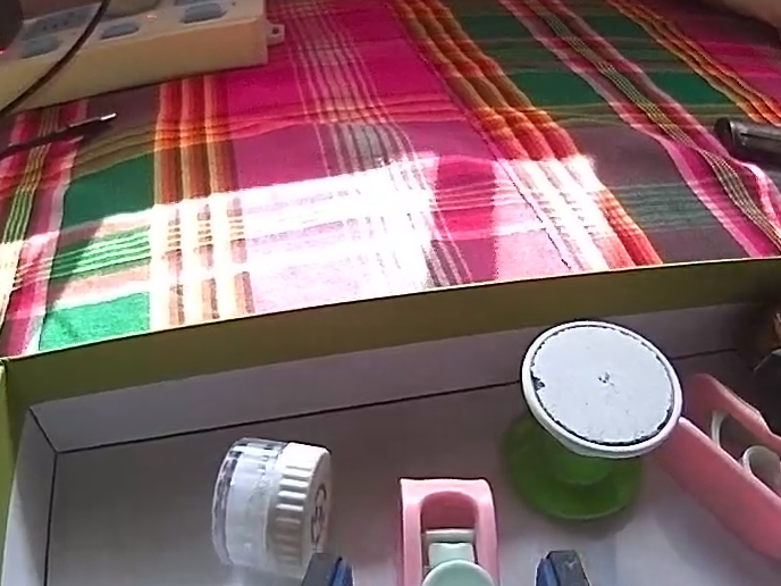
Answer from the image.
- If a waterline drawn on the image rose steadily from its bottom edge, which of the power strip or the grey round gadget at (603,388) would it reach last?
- The power strip
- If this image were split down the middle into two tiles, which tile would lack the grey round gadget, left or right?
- Left
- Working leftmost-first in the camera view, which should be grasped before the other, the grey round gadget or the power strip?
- The power strip
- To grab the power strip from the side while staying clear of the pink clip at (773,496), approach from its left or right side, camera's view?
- Left
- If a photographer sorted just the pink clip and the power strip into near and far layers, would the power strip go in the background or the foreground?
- The background
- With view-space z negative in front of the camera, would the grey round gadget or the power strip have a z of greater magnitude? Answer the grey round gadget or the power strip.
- The power strip
